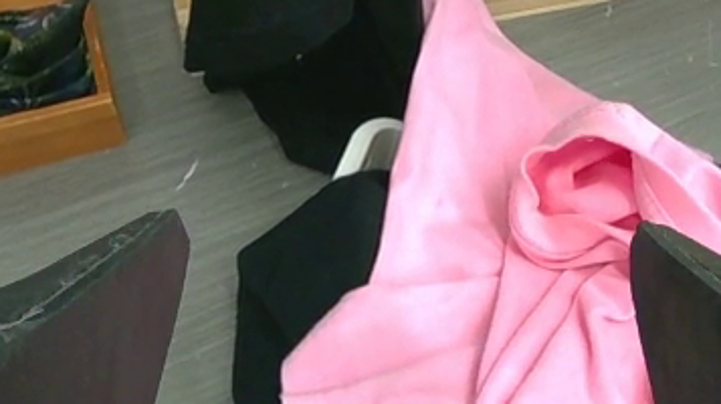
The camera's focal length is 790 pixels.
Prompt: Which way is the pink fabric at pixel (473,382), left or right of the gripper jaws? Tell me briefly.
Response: The pink fabric? right.

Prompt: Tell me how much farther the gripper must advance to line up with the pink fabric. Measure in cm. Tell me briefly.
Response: Around 2.7 centimetres to go.

